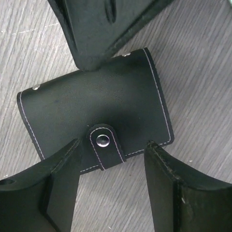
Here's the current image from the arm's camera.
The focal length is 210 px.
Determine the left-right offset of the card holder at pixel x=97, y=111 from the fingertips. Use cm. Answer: It's 1.0cm left.
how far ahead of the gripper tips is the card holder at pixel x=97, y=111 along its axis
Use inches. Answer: Looks like 0.8in.
